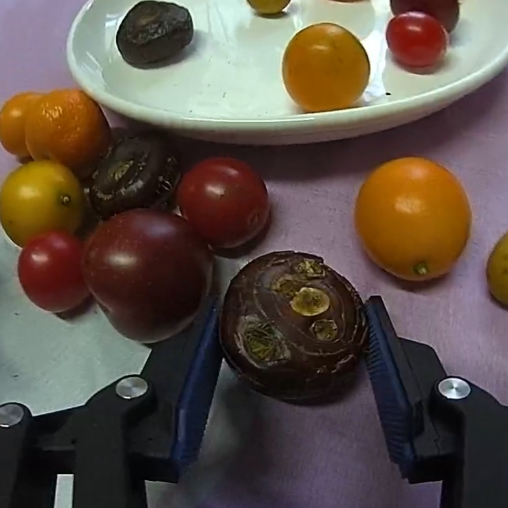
For moving the dark brown round fruit at (292, 327) to the dark wrinkled fruit at (154, 33), state the direction in the image: up or down.
up
In comparison to the dark wrinkled fruit at (154, 33), how is the dark brown round fruit at (292, 327) placed relative to the camera: farther or closer?
closer
left or right: which way does the dark brown round fruit at (292, 327) go to reach the dark wrinkled fruit at (154, 33)?
left
Does the dark brown round fruit at (292, 327) measure wider than 80 millimetres? Answer yes or no.
No.
